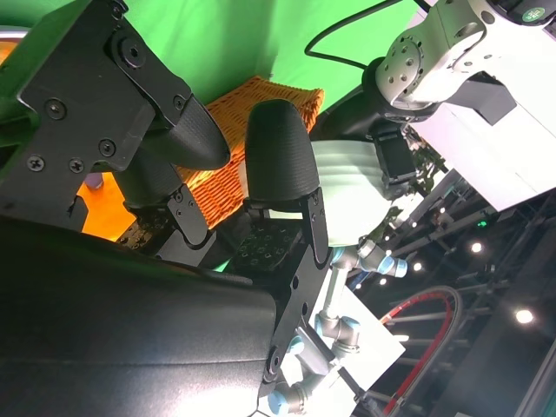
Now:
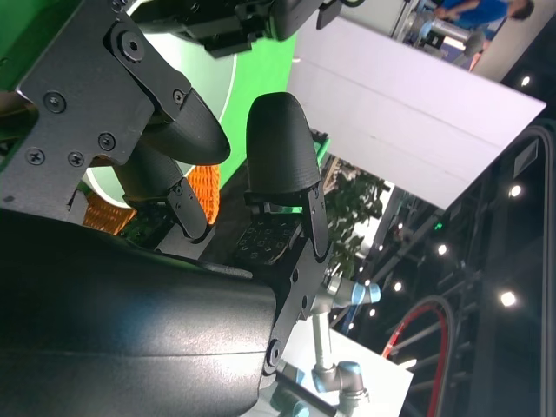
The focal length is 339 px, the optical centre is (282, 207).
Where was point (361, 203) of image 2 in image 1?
[413, 176]
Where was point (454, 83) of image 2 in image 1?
out of view
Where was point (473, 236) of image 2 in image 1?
[513, 245]
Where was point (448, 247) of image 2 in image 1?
[484, 247]
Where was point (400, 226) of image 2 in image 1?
[442, 210]
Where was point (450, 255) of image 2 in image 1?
[482, 255]
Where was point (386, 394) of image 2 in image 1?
[374, 357]
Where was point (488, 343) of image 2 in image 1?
[485, 348]
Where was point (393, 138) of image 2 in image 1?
[474, 121]
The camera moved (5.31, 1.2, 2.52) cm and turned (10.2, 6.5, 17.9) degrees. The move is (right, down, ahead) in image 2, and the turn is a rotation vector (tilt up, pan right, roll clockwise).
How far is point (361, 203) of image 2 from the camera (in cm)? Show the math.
Match in image 1: (413, 176)
Lens distortion: small
Without the rotation = (413, 176) rotated by (-10.2, -6.5, -17.9) degrees = (364, 204)
Shift in x = 364 − 361 = 3 px, too small to triangulate
Estimated depth ≈ 460.7 cm
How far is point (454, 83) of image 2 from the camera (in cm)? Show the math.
Match in image 1: out of view, so can't triangulate
Estimated depth ≈ 215.1 cm
